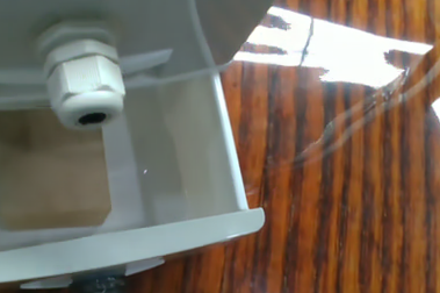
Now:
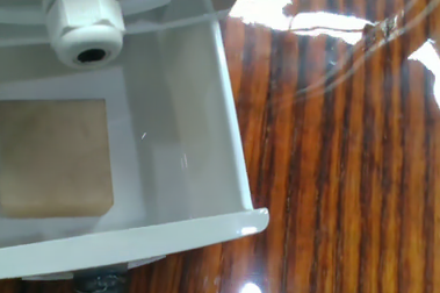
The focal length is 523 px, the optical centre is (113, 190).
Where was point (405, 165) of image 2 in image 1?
[407, 245]
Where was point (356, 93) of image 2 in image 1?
[355, 170]
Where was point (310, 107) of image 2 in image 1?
[308, 183]
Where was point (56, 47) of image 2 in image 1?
moved
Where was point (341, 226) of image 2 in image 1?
out of view
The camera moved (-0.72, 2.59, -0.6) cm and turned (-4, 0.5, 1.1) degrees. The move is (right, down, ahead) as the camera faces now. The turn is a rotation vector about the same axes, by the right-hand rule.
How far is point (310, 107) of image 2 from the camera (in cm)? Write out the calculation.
Match in image 1: (308, 183)
Lens distortion: small
Corrected for the turn = (308, 183) rotated by (4, -0.5, -1.1) degrees = (303, 143)
Shift in y = 143 − 107 = 36 px
Pixels from centre = 143 − 190 = -47 px
Depth = (focal length × move down − pixels from centre × move ahead) ÷ shift = (523 × 2.59 − (-47) × (-0.6)) ÷ 36 = (1354.57 − 28.2) ÷ 36 = 1326.37 ÷ 36 = 36.8 cm
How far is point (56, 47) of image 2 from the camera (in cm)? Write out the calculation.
Match in image 1: it moved, so can't triangulate
Depth by eye ≈ 18.7 cm
